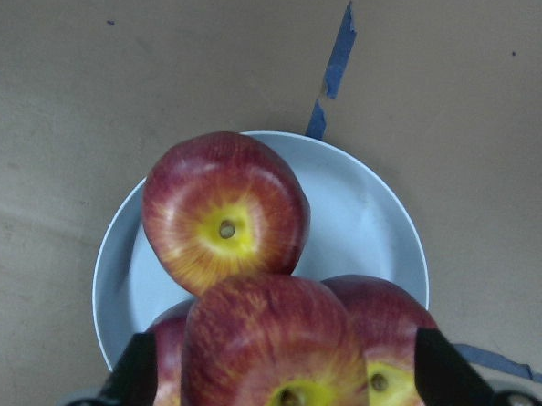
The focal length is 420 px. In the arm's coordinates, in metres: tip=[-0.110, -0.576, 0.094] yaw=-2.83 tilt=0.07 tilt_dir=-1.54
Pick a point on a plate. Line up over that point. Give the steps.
Plate: at (362, 233)
Where the gripper would land: (284, 342)
Offset right in the picture ≈ 0.053 m
Offset up in the picture ≈ 0.029 m
Picture right, in the arm's axes = (cos(yaw), sin(yaw)) = (cos(-2.83), sin(-2.83)) = (-0.952, -0.307)
Picture up, in the arm's axes = (-sin(yaw), cos(yaw)) = (0.307, -0.952)
Move = offset right * picture right + offset up * picture up = 0.053 * (-0.952, -0.307) + 0.029 * (0.307, -0.952) = (-0.042, -0.044) m
New position = tip + move = (-0.110, -0.576) + (-0.042, -0.044) = (-0.152, -0.620) m
Length of the move = sqrt((-0.042)^2 + (-0.044)^2) = 0.061 m
Lined up before the move (within 0.02 m)? 0.061 >= 0.02, so no
